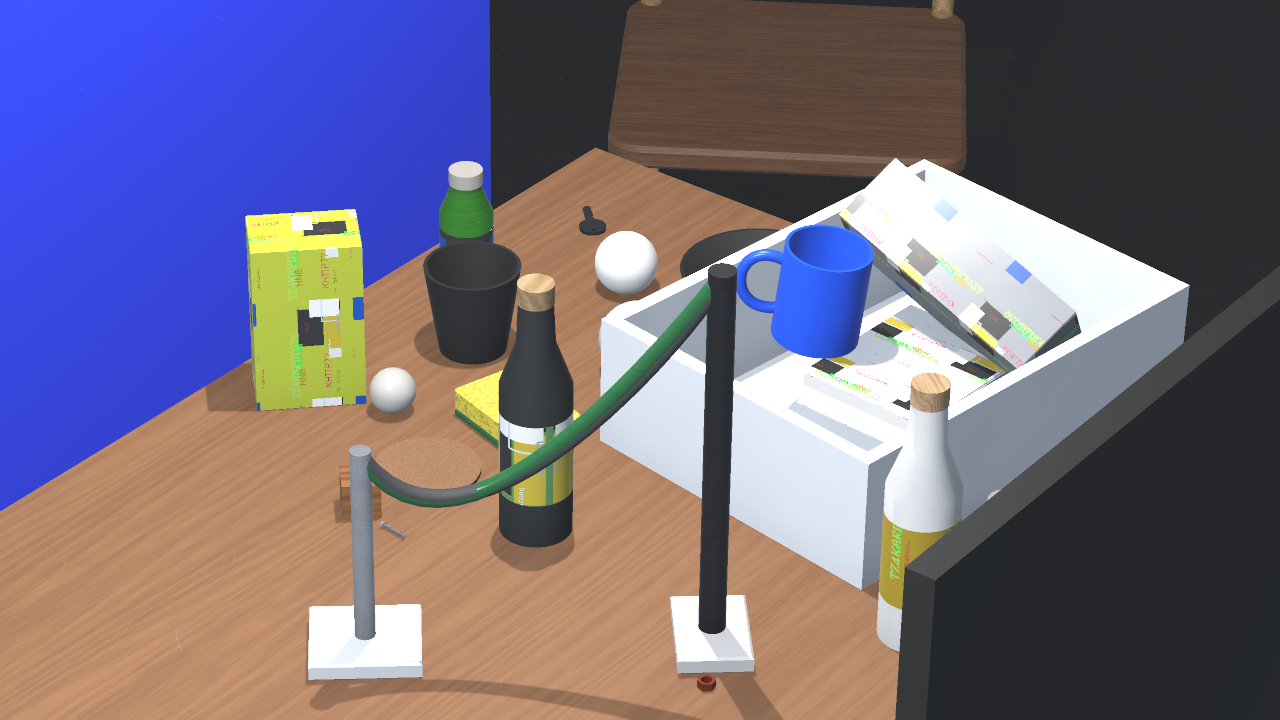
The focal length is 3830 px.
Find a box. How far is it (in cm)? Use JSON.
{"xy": [306, 309], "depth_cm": 322.1}
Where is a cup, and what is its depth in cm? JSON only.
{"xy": [472, 299], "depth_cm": 328.8}
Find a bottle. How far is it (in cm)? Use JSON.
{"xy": [535, 421], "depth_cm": 303.6}
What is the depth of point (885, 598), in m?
2.97
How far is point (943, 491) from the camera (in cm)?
291.2
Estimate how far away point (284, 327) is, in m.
3.23
